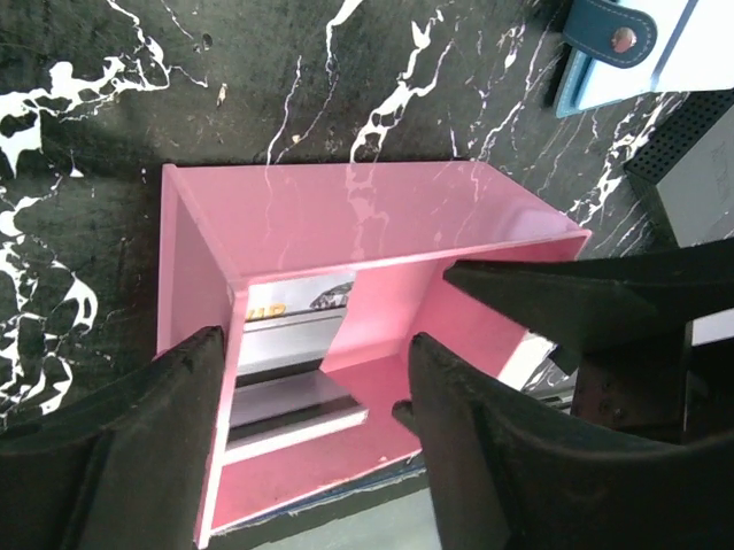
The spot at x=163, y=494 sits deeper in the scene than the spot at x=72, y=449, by 3 centimeters.
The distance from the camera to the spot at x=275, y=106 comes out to 18 centimeters.
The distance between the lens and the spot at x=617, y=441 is 7 centimeters.
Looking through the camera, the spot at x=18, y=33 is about 13 centimeters away.
